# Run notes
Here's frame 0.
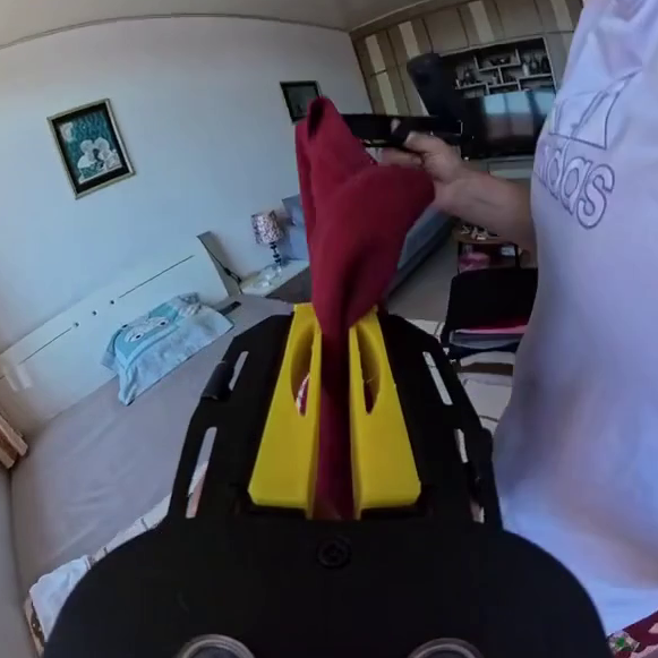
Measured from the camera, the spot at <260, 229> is 2.65 m away.
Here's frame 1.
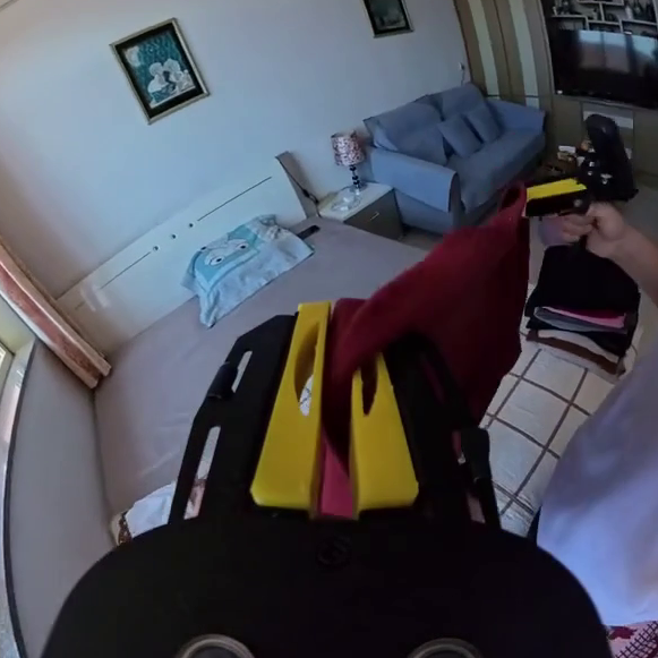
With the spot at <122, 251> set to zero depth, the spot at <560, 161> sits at 0.33 m.
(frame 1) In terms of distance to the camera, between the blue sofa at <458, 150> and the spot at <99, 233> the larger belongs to the blue sofa at <458, 150>.
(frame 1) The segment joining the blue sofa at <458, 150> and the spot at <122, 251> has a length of 3.11 m.
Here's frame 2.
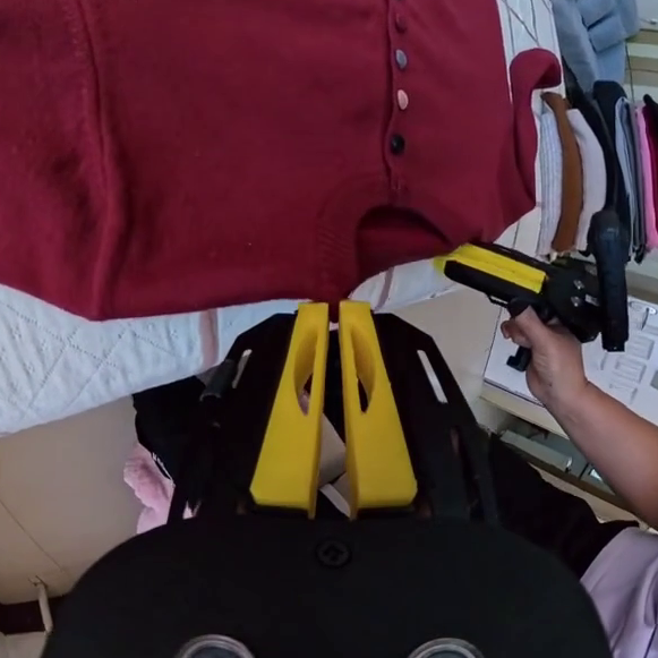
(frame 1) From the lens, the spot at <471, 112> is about 2.79 m away.
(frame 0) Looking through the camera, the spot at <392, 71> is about 3.41 m away.
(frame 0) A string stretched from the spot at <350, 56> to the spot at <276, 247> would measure 3.18 m.
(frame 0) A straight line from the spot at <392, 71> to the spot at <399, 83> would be 0.20 m long.
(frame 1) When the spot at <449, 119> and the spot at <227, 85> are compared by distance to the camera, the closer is the spot at <227, 85>.
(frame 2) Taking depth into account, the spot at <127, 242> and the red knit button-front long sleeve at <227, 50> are 0.14 m apart.
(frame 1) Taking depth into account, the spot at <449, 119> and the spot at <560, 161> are 1.21 m apart.
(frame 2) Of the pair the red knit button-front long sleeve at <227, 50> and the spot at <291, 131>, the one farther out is the spot at <291, 131>.
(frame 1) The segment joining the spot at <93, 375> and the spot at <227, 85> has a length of 2.24 m.
